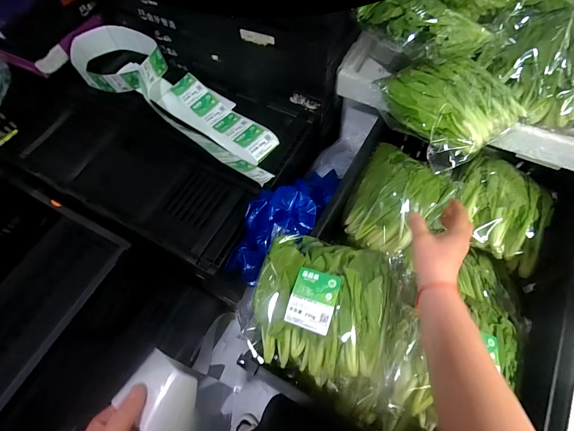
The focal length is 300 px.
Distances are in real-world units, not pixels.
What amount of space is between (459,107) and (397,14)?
17.8cm

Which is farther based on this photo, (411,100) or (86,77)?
(86,77)

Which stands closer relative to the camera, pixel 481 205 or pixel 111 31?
pixel 481 205

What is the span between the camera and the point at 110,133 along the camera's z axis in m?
0.67

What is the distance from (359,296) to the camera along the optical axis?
40.6cm

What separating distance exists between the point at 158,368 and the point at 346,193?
1.517ft

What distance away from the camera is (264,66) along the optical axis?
2.018 feet

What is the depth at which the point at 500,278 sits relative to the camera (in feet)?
1.81

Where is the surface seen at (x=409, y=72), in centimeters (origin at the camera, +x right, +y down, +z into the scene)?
(19.9, -23.1, 48.9)

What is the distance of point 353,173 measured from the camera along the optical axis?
59.0 centimetres

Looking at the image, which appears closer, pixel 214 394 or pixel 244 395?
pixel 214 394

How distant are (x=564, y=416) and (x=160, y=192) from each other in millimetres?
712

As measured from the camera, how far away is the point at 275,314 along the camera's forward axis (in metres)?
0.43

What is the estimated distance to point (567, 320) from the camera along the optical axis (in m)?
0.43

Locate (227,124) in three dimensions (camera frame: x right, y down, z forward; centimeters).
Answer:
(-13.2, -20.0, 66.7)

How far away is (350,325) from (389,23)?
46.8cm

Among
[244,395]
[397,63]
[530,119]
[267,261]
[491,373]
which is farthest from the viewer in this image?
[244,395]

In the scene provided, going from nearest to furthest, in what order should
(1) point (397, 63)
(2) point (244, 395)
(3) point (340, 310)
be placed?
1. (3) point (340, 310)
2. (1) point (397, 63)
3. (2) point (244, 395)

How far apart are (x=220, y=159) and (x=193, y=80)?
265 mm

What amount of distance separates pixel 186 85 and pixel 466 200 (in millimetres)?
644

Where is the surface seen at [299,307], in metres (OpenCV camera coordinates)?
(0.017, 0.123, 0.405)

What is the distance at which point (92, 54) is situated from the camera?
726 mm

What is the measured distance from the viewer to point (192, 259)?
53.8cm
